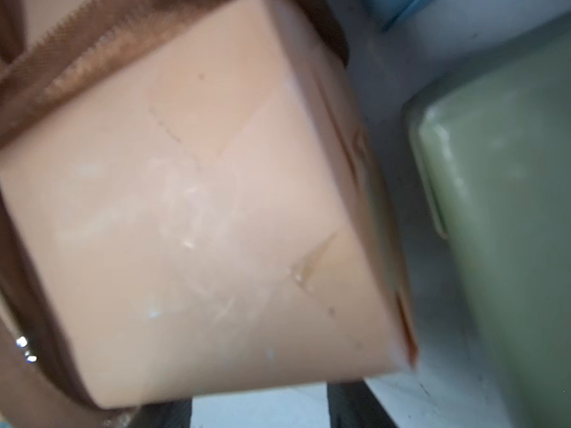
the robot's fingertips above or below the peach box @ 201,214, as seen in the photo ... below
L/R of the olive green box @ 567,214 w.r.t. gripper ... right
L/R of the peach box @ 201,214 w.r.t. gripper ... left
